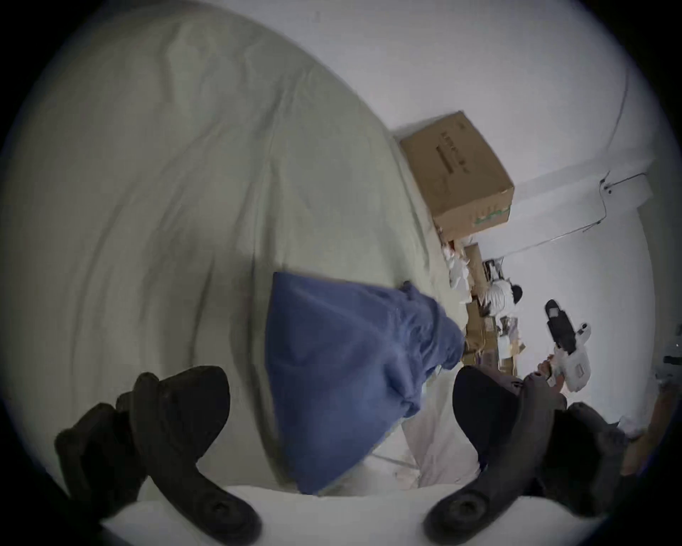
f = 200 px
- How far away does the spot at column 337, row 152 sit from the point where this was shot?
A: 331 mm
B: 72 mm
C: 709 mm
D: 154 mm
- A
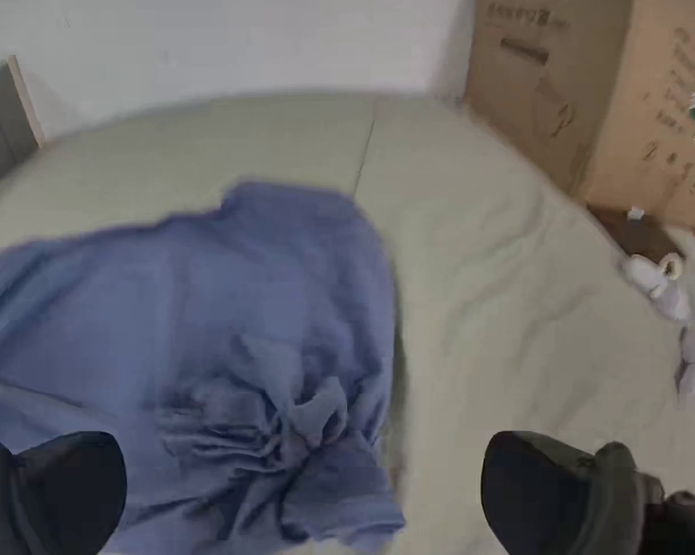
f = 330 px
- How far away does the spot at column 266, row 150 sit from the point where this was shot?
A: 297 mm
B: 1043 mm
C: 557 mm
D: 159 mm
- C
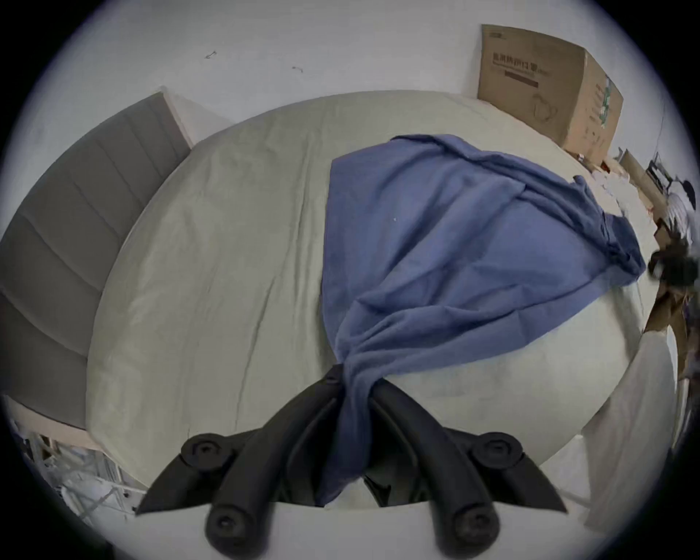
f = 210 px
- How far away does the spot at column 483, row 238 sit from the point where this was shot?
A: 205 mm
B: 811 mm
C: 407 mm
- A
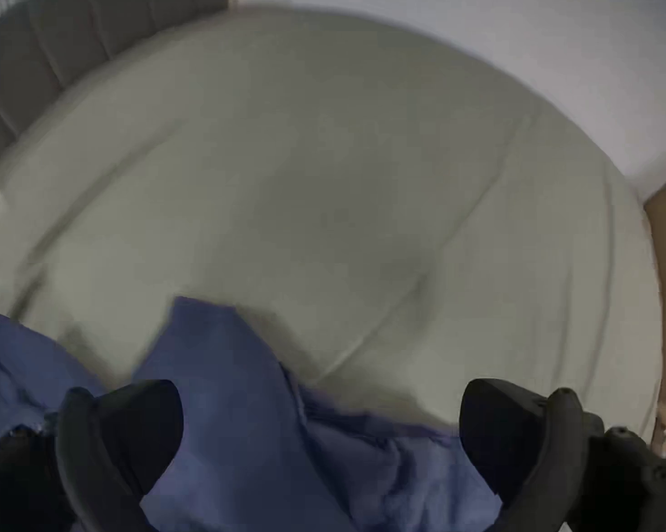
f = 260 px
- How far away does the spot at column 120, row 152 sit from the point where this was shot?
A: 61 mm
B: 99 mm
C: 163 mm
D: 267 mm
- C
